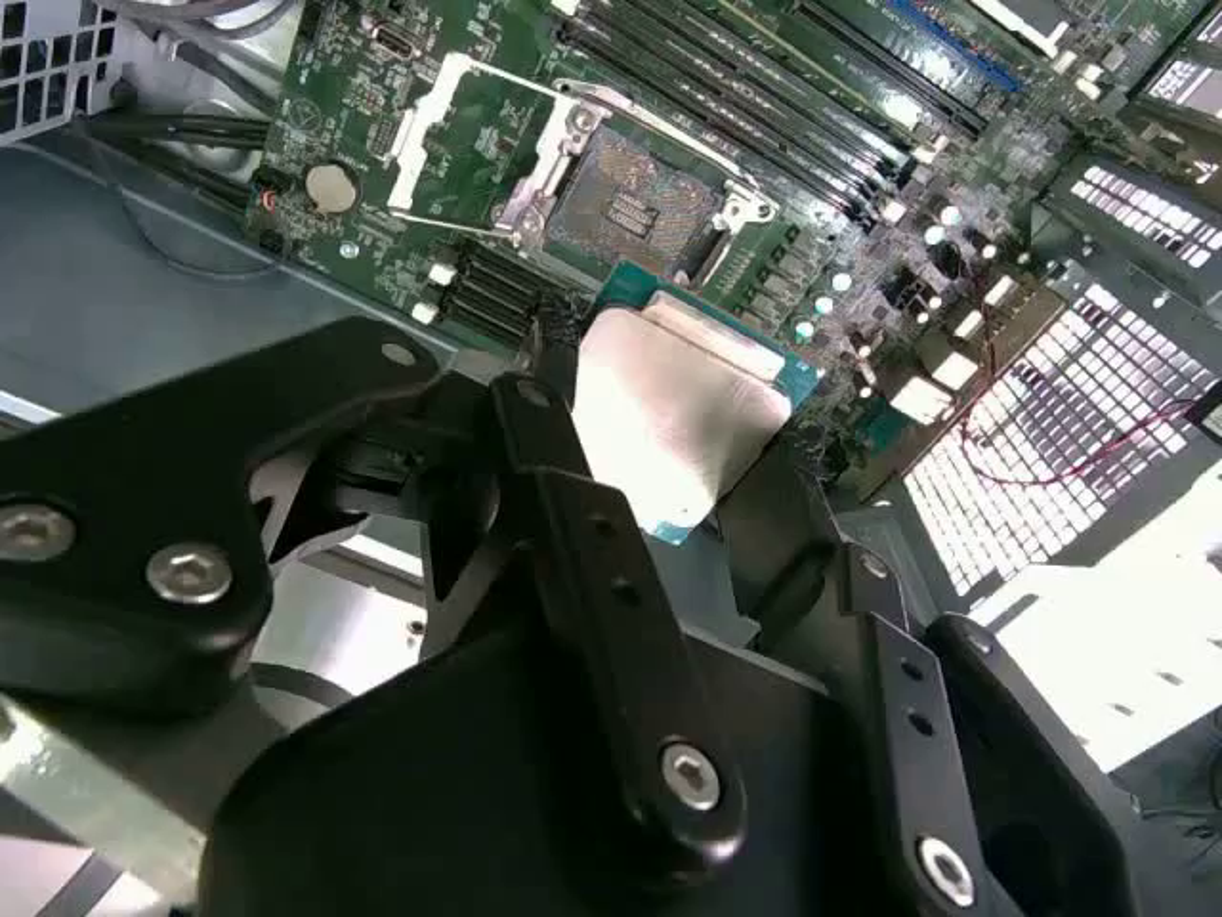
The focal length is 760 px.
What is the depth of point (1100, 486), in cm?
25.1
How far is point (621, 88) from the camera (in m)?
0.29
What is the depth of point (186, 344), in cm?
26.3
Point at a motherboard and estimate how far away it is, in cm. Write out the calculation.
Position in the image: (825, 167)
Opposite edges: (256, 239), (1026, 239)
Size in the image = 1026 - 256 = 770 px
True size ~ 32.6 cm
Distance = focal length * true size / size in the image = 760 * 32.6 / 770 = 32.2 cm
